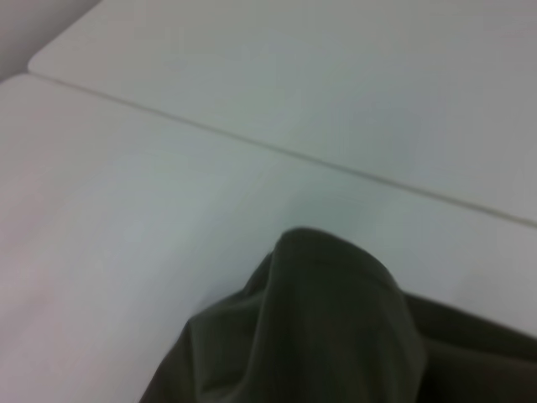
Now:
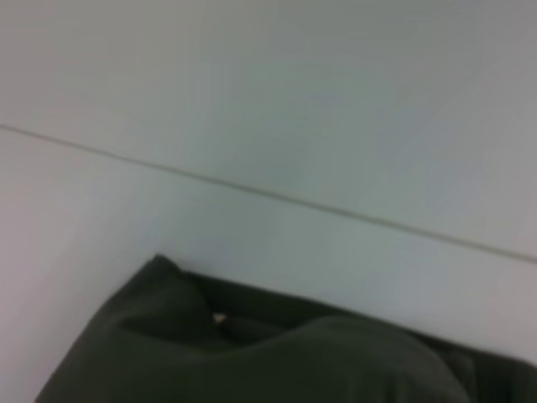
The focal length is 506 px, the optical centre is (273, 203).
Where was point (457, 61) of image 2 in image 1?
out of view
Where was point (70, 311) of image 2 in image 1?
[200, 290]
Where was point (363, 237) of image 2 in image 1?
[519, 241]
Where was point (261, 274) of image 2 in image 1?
[398, 272]
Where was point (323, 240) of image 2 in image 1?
[470, 241]
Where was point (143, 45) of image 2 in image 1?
[275, 32]
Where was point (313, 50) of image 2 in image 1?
[458, 36]
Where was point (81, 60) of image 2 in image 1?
[214, 46]
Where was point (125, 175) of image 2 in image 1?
[255, 159]
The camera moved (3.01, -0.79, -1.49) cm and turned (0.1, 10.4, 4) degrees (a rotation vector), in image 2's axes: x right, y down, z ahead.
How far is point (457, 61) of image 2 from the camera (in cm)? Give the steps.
Same point in image 1: out of view, so can't triangulate
Depth ≈ 45.2 cm
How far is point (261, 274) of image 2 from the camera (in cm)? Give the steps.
Same point in image 1: (398, 272)
Lens distortion: small
With the camera's turn undone = (398, 272) rotated by (-0.1, -10.4, -4) degrees = (308, 265)
Disparity in x = 308 − 261 = 47 px
Pixels from centre = 308 − 273 = 35 px
Depth = (focal length × move right − pixels from centre × move ahead) ÷ disparity = (506 × 3.01 − 35 × (-1.49)) ÷ 47 = (1523.06 − (-52.15)) ÷ 47 = 1575.21 ÷ 47 = 33.5 cm
